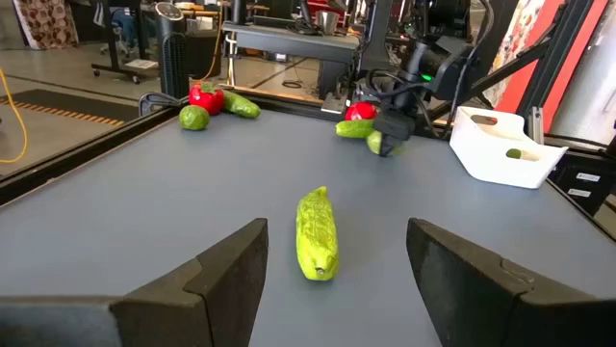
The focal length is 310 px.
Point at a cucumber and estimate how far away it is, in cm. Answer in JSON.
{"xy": [238, 105], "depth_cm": 67.6}
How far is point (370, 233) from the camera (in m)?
0.365
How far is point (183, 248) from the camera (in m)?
0.308
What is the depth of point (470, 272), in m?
0.070
